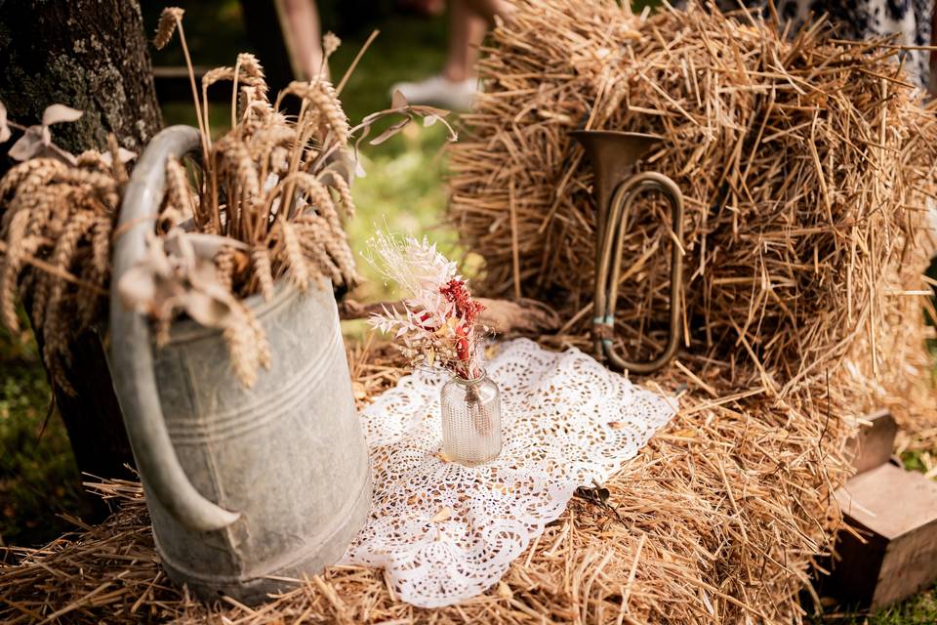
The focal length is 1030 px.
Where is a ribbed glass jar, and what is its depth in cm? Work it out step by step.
Pixel: (470, 420)
Endpoints: (469, 380), (471, 466)
Size in the image = √((471 − 469)² + (466 − 380)²) = 86 px
True size ≈ 8.8 cm
Depth = focal length × true size ÷ size in the image = 1030 × 8.8 ÷ 86 = 105.4 cm
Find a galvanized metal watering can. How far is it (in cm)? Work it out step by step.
Pixel: (230, 435)
Endpoints: (148, 145), (285, 583)
Size in the image = √((285 − 148)² + (583 − 145)²) = 459 px
True size ≈ 38.9 cm
Depth = focal length × true size ÷ size in the image = 1030 × 38.9 ÷ 459 = 87.3 cm
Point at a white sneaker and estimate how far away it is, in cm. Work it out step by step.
Pixel: (440, 92)
Endpoints: (390, 90), (477, 93)
Size in the image = √((477 − 390)² + (93 − 90)²) = 87 px
True size ≈ 21.4 cm
Depth = focal length × true size ÷ size in the image = 1030 × 21.4 ÷ 87 = 253.4 cm
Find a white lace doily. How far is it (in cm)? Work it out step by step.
Pixel: (503, 494)
Endpoints: (342, 562), (626, 380)
Size in the image = √((626 − 342)² + (562 − 380)²) = 337 px
True size ≈ 34.7 cm
Depth = focal length × true size ÷ size in the image = 1030 × 34.7 ÷ 337 = 106.1 cm
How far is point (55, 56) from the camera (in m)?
1.022
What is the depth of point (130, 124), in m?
1.095
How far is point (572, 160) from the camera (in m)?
1.265
